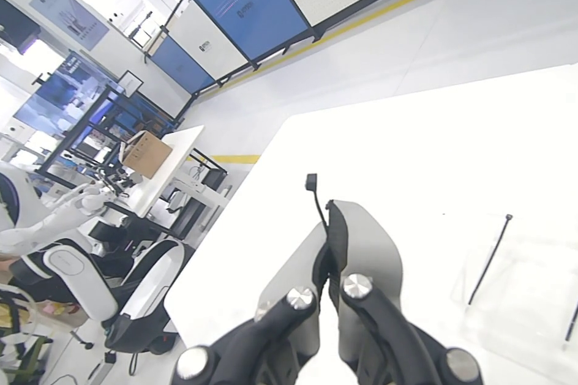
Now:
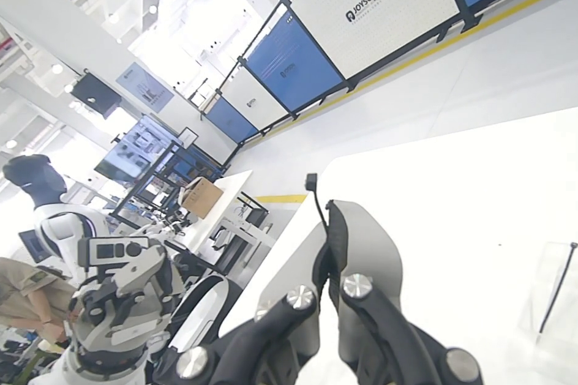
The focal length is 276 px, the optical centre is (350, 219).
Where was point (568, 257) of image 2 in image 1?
[502, 229]
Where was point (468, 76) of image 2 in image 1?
[439, 34]
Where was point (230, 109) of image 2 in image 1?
[180, 52]
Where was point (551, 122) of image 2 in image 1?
[506, 87]
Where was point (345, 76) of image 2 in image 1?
[311, 22]
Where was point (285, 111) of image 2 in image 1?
[244, 59]
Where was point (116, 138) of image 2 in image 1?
[39, 79]
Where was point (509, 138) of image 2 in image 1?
[464, 102]
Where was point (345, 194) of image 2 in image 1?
[298, 157]
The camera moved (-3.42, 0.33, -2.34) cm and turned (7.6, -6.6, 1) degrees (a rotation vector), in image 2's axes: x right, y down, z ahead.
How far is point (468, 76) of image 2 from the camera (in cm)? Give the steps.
In image 1: (439, 34)
Lens distortion: small
With the camera's turn undone = (439, 34) rotated by (-7.6, 6.6, -1) degrees = (464, 75)
Disparity in x = 464 − 468 = -4 px, too small to triangulate
Depth ≈ 176.7 cm
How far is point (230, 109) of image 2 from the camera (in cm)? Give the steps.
In image 1: (180, 52)
Lens distortion: small
With the camera's turn undone = (180, 52) rotated by (-7.6, 6.6, -1) degrees = (228, 109)
Disparity in x = 228 − 230 = -2 px, too small to triangulate
Depth ≈ 448.1 cm
